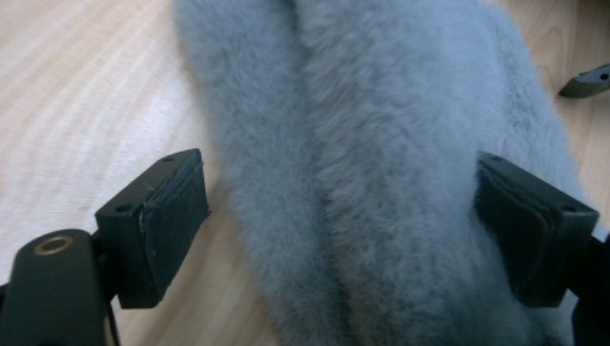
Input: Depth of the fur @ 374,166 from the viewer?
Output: The fur @ 374,166 sits about 8.9 cm away.
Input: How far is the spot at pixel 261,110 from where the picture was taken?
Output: Approximately 10.2 cm.
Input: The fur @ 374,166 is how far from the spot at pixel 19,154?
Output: Straight line: 10.9 cm.
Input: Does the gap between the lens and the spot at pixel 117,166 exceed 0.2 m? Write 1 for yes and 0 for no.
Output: 0
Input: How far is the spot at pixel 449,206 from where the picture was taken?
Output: I'd estimate 8.5 cm.
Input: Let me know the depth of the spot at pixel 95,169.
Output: It's 10.1 cm away.
